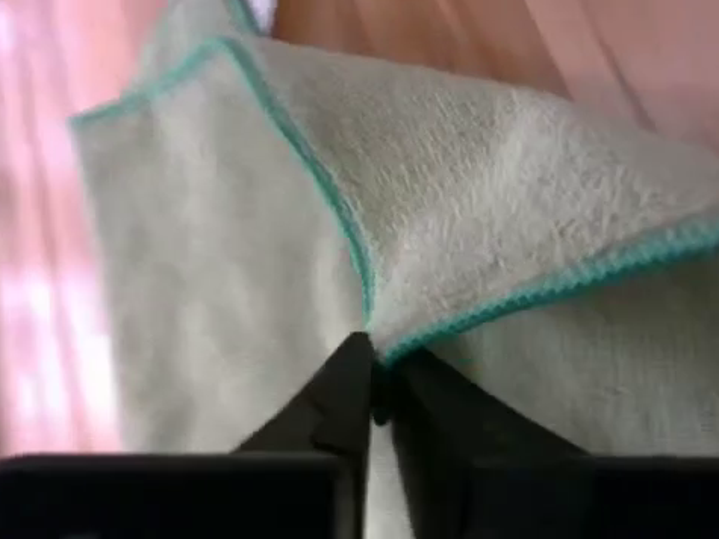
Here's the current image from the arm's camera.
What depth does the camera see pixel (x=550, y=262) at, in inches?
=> 4.1
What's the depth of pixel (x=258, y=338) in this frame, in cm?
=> 16.9
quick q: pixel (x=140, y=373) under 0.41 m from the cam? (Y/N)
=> Y
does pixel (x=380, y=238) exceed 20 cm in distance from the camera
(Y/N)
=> N
